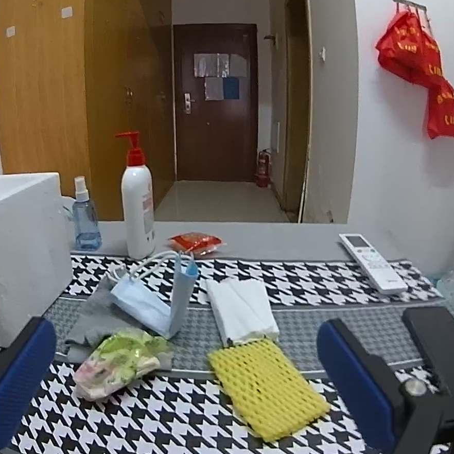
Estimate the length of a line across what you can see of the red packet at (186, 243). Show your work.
True size ≈ 8.6 cm
Endpoints: (168, 240), (217, 248)
Apparent size = √((217 - 168)² + (248 - 240)²) = 50 px
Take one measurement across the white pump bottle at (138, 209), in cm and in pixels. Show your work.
True size ≈ 20.1 cm
Endpoints: (132, 131), (142, 258)
Apparent size = √((142 - 132)² + (258 - 131)²) = 127 px
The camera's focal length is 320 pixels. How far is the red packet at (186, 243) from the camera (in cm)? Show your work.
Depth = focal length · true size / apparent size = 320 · 8.6 / 50 = 55.0 cm
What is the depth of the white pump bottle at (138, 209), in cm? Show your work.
Depth = focal length · true size / apparent size = 320 · 20.1 / 127 = 50.6 cm
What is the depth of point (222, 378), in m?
0.264
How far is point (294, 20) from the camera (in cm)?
223.7
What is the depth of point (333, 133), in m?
1.521
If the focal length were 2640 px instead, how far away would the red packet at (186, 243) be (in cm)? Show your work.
Depth = focal length · true size / apparent size = 2640 · 8.6 / 50 = 454.1 cm
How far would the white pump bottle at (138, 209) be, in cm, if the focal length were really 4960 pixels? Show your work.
Depth = focal length · true size / apparent size = 4960 · 20.1 / 127 = 785.0 cm
